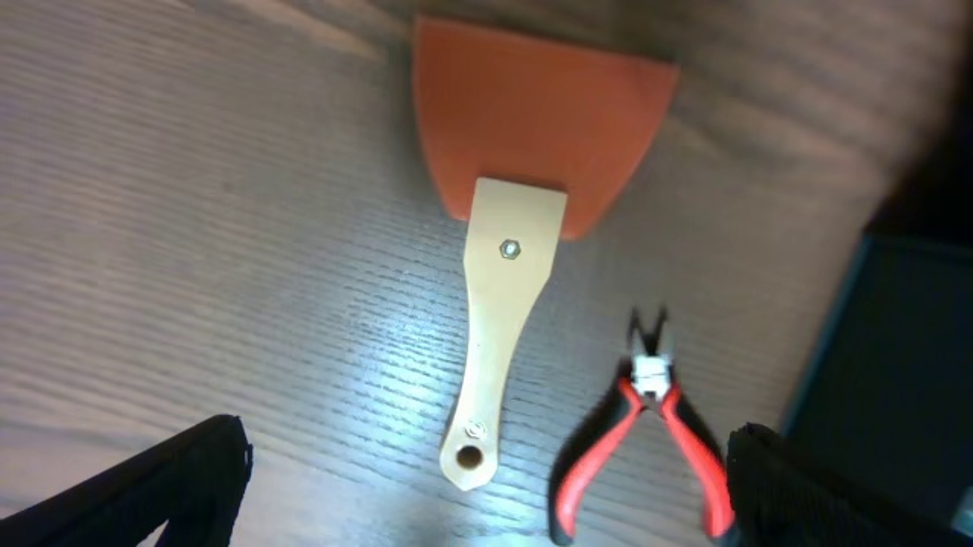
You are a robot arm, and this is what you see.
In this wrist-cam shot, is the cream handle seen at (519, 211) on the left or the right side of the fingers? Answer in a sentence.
The answer is right.
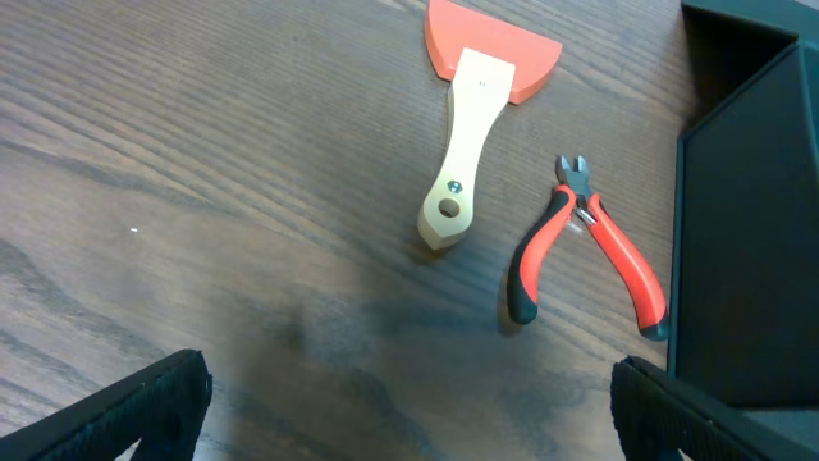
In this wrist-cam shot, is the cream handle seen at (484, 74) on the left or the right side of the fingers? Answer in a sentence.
The answer is right.
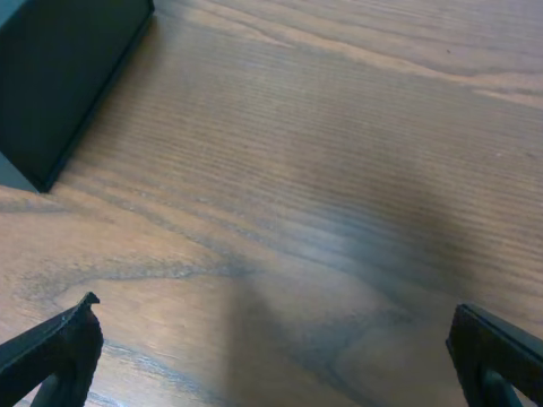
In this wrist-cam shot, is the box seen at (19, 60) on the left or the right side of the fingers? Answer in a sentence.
The answer is left.
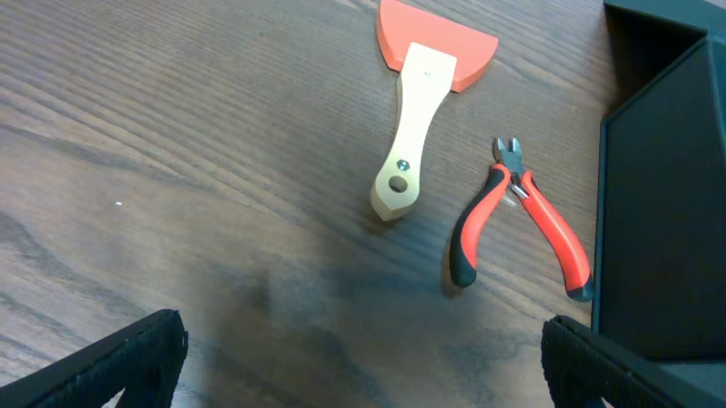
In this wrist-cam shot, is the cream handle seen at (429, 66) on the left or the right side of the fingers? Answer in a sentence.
The answer is right.
